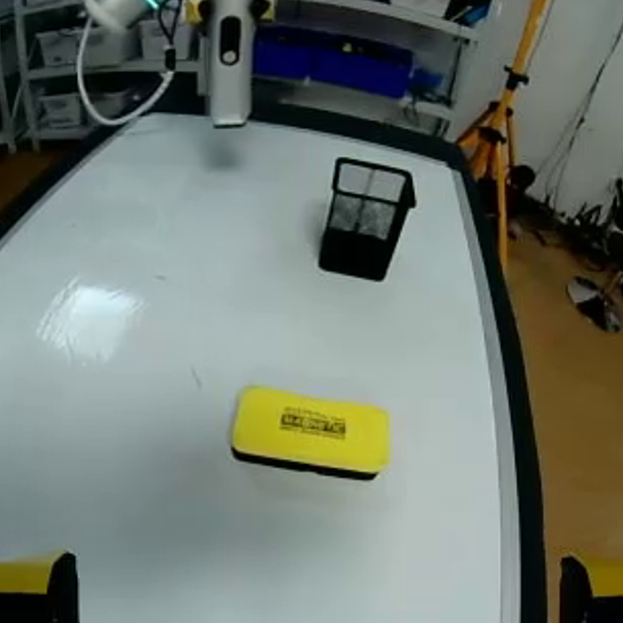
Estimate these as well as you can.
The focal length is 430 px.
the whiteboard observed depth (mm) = 322
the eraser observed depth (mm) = 296
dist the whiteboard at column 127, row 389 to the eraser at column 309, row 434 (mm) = 152
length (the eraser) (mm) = 111
